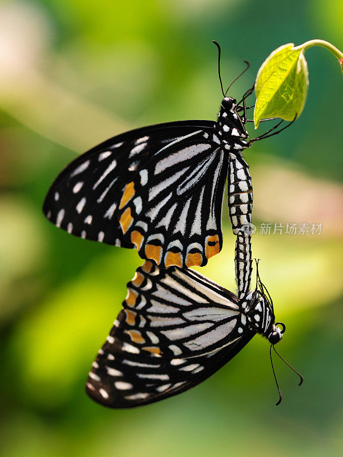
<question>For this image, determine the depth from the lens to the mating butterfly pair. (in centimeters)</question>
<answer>~15.9 centimeters</answer>
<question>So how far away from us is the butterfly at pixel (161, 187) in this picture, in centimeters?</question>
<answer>~16.5 centimeters</answer>
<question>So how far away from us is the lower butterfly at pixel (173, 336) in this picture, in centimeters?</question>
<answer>~18.4 centimeters</answer>
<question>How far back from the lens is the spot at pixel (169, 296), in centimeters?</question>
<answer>~18.3 centimeters</answer>
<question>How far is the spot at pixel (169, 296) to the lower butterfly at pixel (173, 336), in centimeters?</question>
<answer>~1.0 centimeters</answer>
